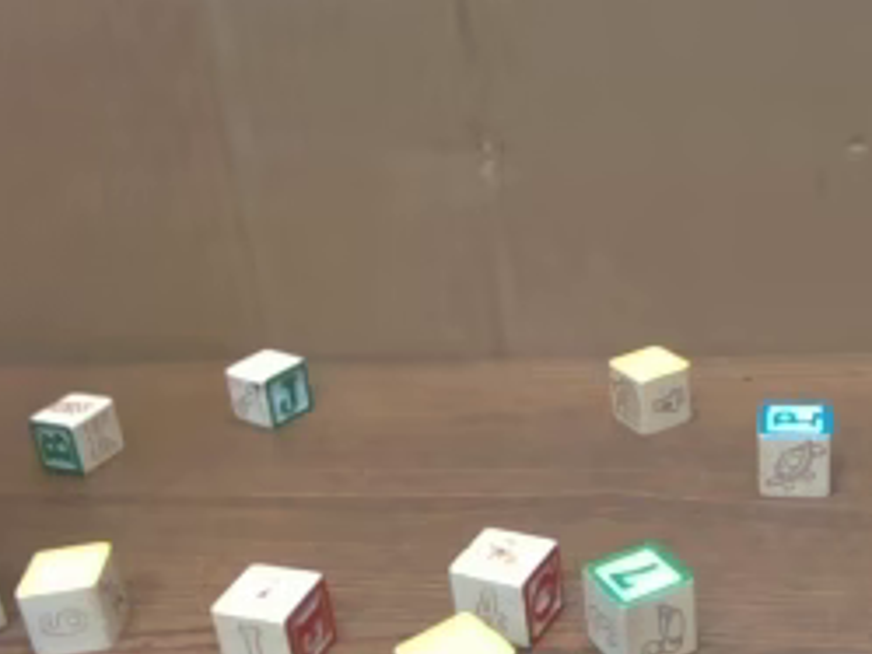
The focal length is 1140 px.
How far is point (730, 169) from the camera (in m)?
0.590
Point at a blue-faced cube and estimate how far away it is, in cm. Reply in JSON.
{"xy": [793, 421], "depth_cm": 47.9}
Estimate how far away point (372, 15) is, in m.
0.595
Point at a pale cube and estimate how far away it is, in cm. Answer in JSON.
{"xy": [639, 578], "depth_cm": 39.0}
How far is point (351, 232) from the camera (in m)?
0.651
